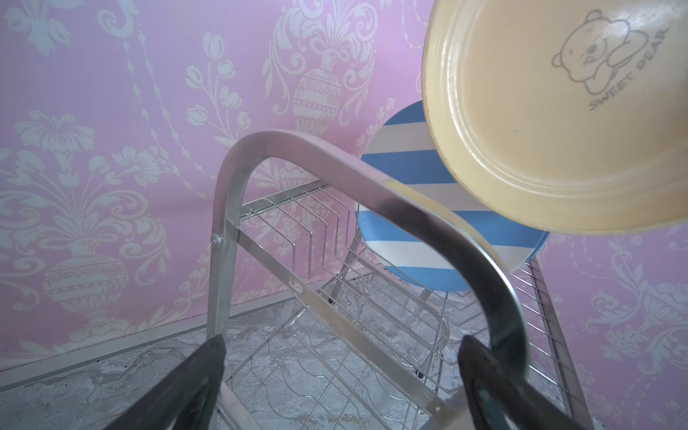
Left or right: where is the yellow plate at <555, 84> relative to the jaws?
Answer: right
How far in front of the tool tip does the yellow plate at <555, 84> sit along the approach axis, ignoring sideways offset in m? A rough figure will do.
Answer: approximately 0.11 m
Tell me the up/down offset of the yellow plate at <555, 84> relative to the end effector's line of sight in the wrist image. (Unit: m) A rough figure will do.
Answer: 0.09 m up
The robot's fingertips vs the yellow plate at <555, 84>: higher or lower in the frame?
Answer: lower
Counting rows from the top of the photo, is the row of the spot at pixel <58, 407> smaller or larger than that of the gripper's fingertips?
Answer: larger
